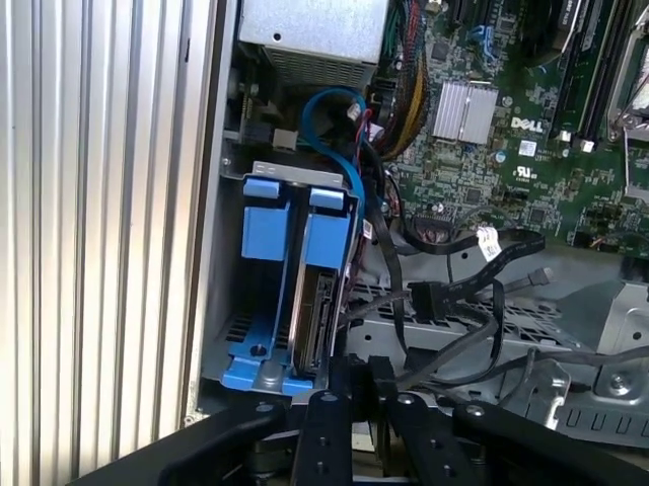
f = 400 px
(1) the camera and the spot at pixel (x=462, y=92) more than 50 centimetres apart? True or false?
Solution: False
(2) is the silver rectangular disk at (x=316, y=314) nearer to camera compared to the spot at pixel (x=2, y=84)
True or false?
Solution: True
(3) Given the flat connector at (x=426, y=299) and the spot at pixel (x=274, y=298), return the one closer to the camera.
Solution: The flat connector at (x=426, y=299), it seems.
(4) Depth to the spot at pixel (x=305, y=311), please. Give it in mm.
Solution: Estimated at 214 millimetres.
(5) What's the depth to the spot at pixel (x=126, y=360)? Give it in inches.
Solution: 15.3 inches.
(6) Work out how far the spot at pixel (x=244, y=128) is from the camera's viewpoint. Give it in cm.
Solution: I'd say 20.5 centimetres.
